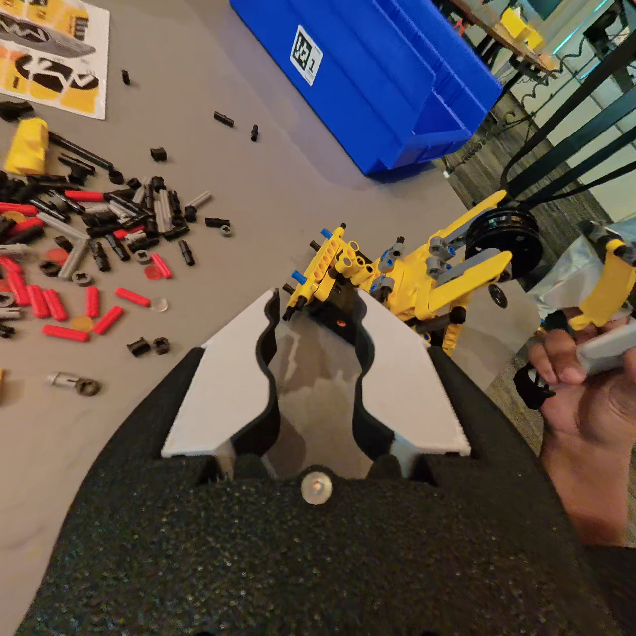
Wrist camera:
Prompt: What distance is there between the surface at [622, 281] and the surface at [146, 50] (millimeters)? Leave out the unit.
Response: 398

Prompt: Tell me if the surface at [427, 383] is nearer to the camera than 40 mm. (yes/no)
Response: No.

Prompt: How far does the camera sit from the surface at [146, 50] (millimeters)? Leave out the unit.
Response: 221

